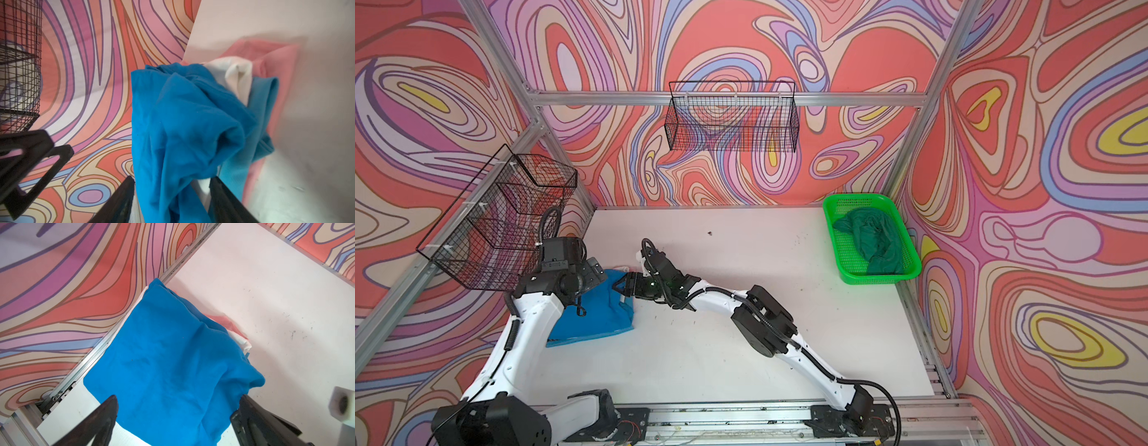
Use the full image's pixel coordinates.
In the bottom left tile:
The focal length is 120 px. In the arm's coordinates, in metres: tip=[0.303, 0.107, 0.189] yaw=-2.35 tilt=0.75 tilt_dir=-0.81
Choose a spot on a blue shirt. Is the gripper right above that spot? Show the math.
Blue shirt: at (163, 348)
Spot straight below the gripper: (174, 388)
Error right in the image ~ -0.019 m
Error up in the image ~ 0.057 m
Image right, in the arm's axes = (cos(yaw), sin(yaw)) = (cos(-2.35), sin(-2.35)) = (-0.703, -0.711)
Image up, in the arm's axes = (-sin(yaw), cos(yaw)) = (0.711, -0.703)
Move = error right * image right + error up * image up = -0.019 * (-0.703, -0.711) + 0.057 * (0.711, -0.703) = (0.054, -0.027) m
New position = tip + move = (0.303, 0.107) + (0.054, -0.027) = (0.357, 0.080) m
Length of the move = sqrt(0.054**2 + (-0.027)**2) = 0.060 m
Lined up (within 0.02 m)? 0.060 >= 0.02, so no
